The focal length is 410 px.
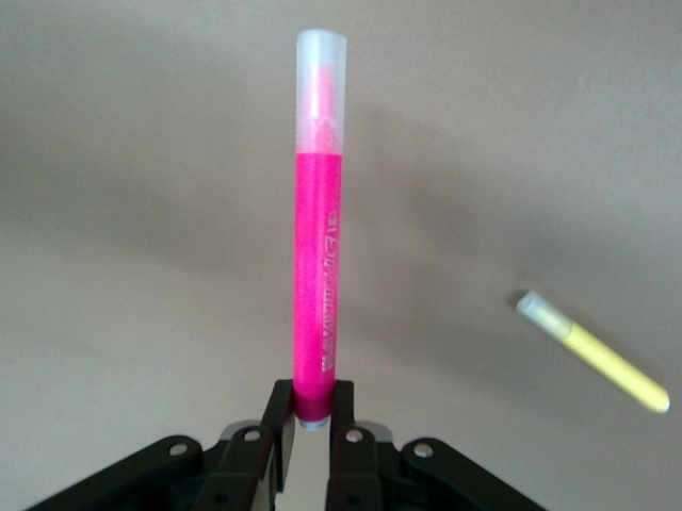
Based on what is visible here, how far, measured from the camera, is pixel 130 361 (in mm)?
325

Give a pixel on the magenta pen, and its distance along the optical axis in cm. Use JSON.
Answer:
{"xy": [315, 229], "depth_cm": 12.9}

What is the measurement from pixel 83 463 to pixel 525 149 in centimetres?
44.9

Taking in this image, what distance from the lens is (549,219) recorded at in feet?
0.83

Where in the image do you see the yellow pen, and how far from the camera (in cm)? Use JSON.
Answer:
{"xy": [594, 351], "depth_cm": 27.4}

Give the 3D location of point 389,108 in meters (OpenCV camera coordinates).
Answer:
(0.026, -0.086, 0.238)

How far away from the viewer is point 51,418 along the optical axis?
0.36 metres

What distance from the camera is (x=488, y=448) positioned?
1.068 feet

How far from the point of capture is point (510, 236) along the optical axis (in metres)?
0.26

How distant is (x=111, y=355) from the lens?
325 mm

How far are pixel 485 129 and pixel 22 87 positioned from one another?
28.2 centimetres

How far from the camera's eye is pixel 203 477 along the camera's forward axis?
108 millimetres

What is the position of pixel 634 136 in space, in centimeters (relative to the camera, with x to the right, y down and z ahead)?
(16.5, -6.8, 23.2)

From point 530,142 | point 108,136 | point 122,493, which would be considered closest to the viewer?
point 122,493

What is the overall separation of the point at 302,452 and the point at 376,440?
0.25 m

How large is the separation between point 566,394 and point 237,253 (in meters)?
0.26

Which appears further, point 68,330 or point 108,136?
point 68,330

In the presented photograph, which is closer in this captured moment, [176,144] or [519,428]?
[176,144]

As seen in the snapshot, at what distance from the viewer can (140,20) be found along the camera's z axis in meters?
0.23
